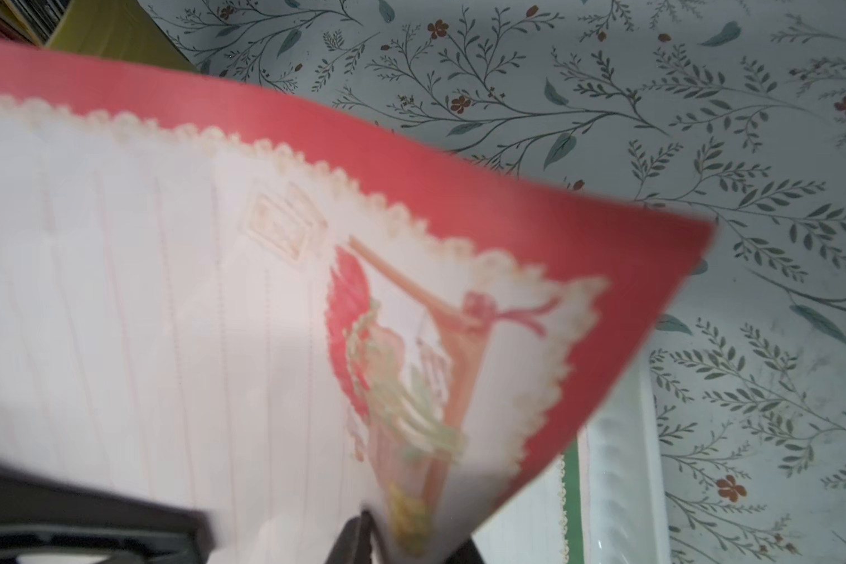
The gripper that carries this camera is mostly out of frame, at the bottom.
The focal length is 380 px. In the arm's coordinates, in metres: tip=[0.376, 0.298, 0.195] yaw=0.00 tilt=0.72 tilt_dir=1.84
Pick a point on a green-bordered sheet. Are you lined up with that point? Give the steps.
Green-bordered sheet: pixel (538, 535)
Where the gripper would land, going straight down: (410, 539)
Error right in the picture ~ 0.044 m
Error up in the picture ~ -0.041 m
Picture right, in the arm's axes = (cos(yaw), sin(yaw)) = (cos(0.00), sin(0.00)) = (1.000, 0.000)
Picture up, in the arm's axes = (-sin(yaw), cos(yaw)) = (0.000, 1.000)
Move = error right * picture right + error up * picture up = 0.044 * (1.000, 0.000) + (-0.041) * (0.000, 1.000) = (0.044, -0.041) m
Target = tip + move = (0.376, 0.298) + (0.044, -0.041) = (0.420, 0.257) m
Length of the move = sqrt(0.044**2 + (-0.041)**2) = 0.060 m
Lined up (within 0.02 m)? 0.060 >= 0.02, so no
